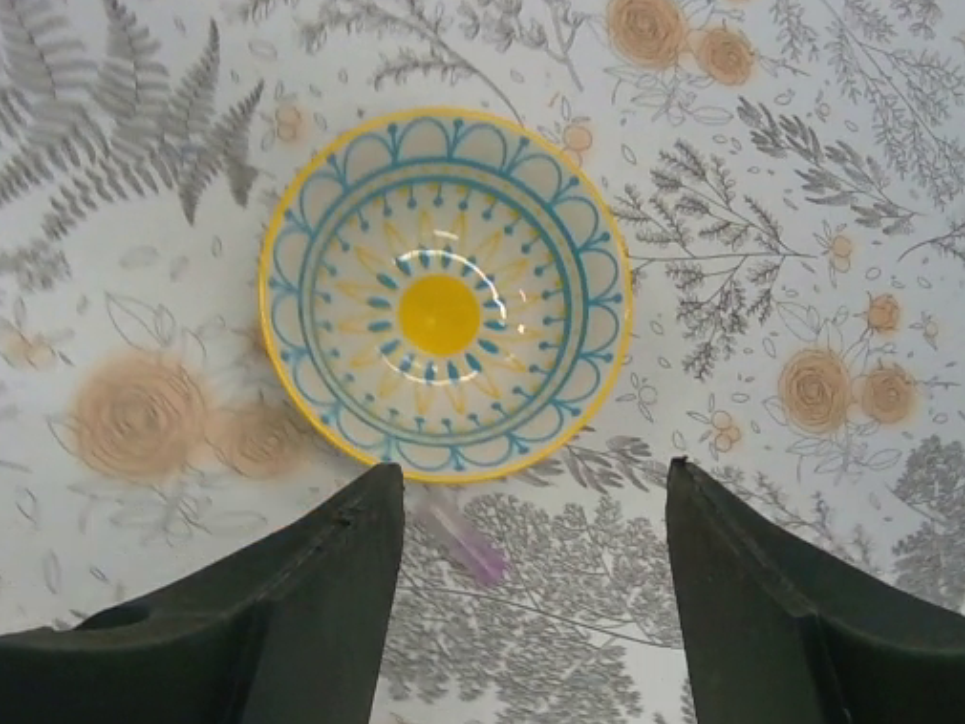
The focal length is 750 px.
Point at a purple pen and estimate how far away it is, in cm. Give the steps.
Location: (436, 514)
Edge pixels: (423, 497), (504, 578)
Apparent size = sqrt((504 - 423)^2 + (578 - 497)^2) = 115 px
Actual size: about 4.4 cm
Distance = focal length * actual size / apparent size = 750 * 4.4 / 115 = 28.7 cm
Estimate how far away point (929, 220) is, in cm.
37.5
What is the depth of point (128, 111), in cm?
26.7
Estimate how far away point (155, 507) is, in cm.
25.9
